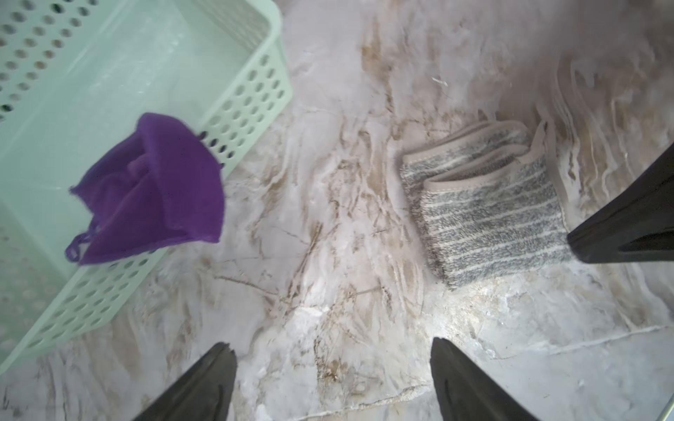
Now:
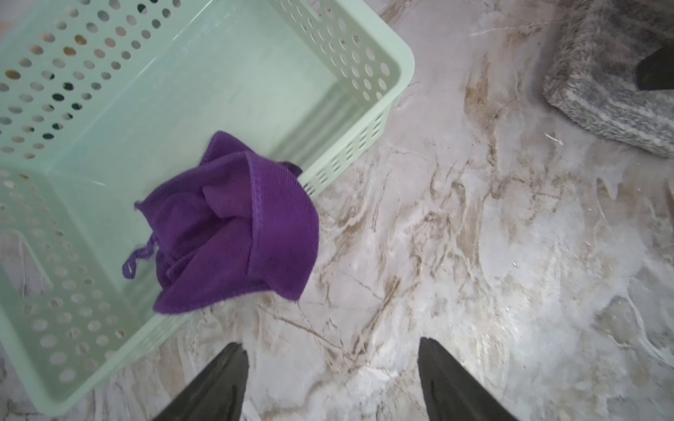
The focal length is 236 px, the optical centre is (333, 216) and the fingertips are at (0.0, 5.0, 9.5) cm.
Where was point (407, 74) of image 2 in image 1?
[275, 23]
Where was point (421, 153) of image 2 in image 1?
[329, 109]
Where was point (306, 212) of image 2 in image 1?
[201, 154]
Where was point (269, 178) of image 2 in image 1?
[159, 130]
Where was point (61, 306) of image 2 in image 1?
[13, 300]
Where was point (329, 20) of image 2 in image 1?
out of view
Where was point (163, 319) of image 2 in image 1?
[88, 269]
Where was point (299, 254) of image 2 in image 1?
[205, 197]
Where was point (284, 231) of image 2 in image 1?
[181, 173]
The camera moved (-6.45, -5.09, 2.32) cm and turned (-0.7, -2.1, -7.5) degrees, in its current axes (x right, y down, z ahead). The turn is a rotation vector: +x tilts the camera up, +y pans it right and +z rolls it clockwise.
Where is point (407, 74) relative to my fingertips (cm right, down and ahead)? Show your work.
Same point in image 1: (275, 23)
Lens distortion: small
Corrected for the turn = (275, 23) rotated by (0.7, 2.1, 7.5) degrees = (309, 14)
Parallax in x = 309 - 407 = -98 px
Pixels from centre = 309 - 333 = -24 px
Depth = (focal length × move right - pixels from centre × move ahead) / parallax = (236 × (-6.45) - (-24) × 2.32) / (-98) = (-1522.2 - (-55.68)) / (-98) = -1466.52 / (-98) = 15.0 cm
Right of the camera ≈ 4.6 cm
Down from the camera ≈ -8.5 cm
Offset = (right, down, depth) - fingertips = (4.6, -8.5, 15.0) - (0.0, 5.0, 9.5) = (4.6, -13.5, 5.5) cm
Between the fingers? no
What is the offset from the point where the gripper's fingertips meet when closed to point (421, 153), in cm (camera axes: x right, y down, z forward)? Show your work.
Same point in image 1: (329, 109)
Lens distortion: small
Corrected for the turn = (329, 109) rotated by (0.7, 2.1, 7.5) degrees = (352, 106)
Parallax in x = 352 - 421 = -69 px
Pixels from centre = 352 - 333 = 19 px
Depth = (focal length × move right - pixels from centre × move ahead) / parallax = (236 × (-6.45) - 19 × 2.32) / (-69) = (-1522.2 - 44.08) / (-69) = -1566.28 / (-69) = 22.7 cm
Right of the camera ≈ 8.4 cm
Down from the camera ≈ -5.7 cm
Offset = (right, down, depth) - fingertips = (8.4, -5.7, 22.7) - (0.0, 5.0, 9.5) = (8.4, -10.7, 13.2) cm
Between the fingers? no
